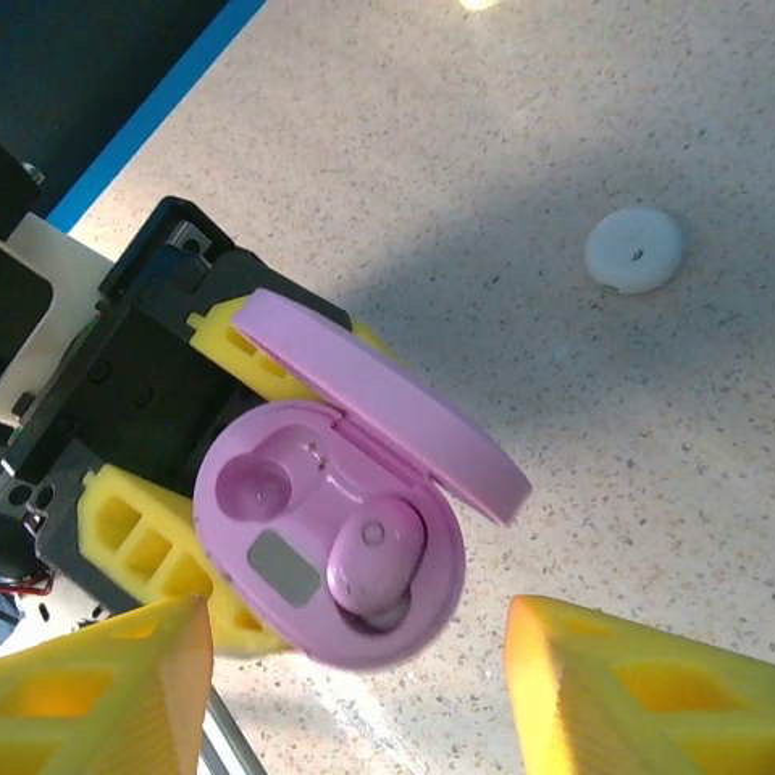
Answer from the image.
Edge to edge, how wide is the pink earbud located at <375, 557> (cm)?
Close to 1.6 cm.
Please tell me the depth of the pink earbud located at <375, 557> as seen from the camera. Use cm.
I'd say 11.2 cm.
